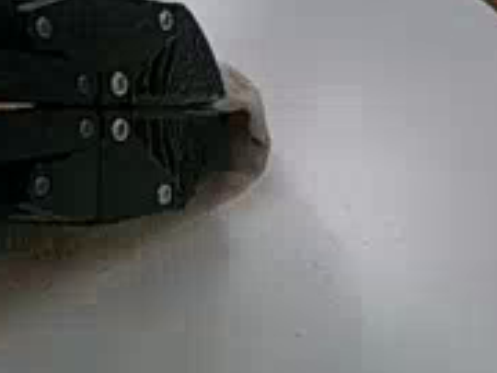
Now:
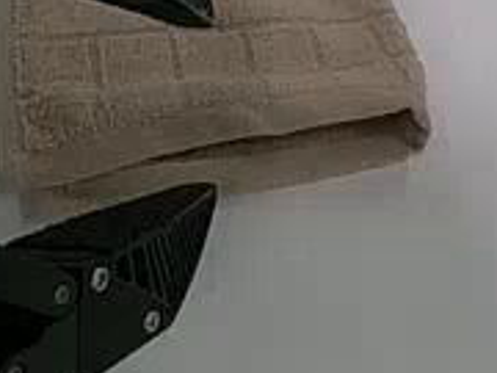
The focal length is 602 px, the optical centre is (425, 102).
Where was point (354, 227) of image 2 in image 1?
out of view
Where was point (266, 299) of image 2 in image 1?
out of view
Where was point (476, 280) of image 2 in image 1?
out of view
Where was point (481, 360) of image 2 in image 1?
out of view
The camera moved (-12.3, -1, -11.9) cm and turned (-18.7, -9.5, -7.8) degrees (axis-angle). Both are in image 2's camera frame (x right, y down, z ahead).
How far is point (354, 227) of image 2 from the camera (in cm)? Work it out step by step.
Match in image 1: out of view, so can't triangulate
Estimated depth ≈ 23.9 cm
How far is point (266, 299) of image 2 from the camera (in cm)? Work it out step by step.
Match in image 1: out of view, so can't triangulate
Estimated depth ≈ 21.2 cm
